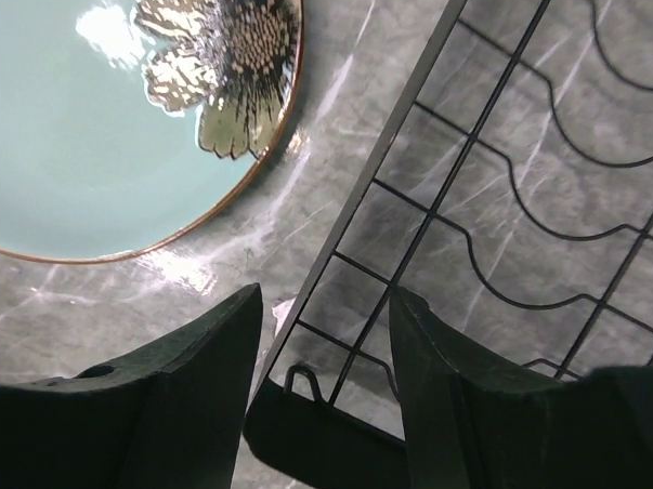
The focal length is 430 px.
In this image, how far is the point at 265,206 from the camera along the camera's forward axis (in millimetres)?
206

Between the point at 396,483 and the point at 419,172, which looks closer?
the point at 396,483

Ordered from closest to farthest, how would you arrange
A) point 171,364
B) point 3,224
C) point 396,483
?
1. point 171,364
2. point 396,483
3. point 3,224

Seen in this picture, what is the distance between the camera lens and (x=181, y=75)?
18.7 cm

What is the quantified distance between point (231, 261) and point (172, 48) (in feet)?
0.326

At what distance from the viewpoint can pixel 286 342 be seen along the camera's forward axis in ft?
0.715

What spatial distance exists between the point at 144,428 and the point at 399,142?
0.168 meters

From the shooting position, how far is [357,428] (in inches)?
7.33

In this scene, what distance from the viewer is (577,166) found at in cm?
20.0

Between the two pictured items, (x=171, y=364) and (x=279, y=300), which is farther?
(x=279, y=300)

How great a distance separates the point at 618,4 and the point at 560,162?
0.074 meters

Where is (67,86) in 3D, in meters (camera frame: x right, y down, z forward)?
(-0.115, -0.070, 0.189)

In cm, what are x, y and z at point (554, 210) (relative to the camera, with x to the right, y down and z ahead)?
(11.2, -1.7, 20.4)

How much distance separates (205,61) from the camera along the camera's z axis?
7.31 inches

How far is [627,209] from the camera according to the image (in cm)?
20.3

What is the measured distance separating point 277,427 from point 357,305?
72 millimetres

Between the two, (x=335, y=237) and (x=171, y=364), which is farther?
(x=335, y=237)

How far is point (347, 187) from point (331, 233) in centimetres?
2.3

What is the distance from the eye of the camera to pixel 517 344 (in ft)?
0.711

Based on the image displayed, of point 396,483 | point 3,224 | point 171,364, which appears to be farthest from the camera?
point 3,224

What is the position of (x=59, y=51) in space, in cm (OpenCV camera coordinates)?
(-11.7, -8.4, 18.7)

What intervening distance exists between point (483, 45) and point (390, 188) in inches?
3.05

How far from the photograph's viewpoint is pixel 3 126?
0.192 m
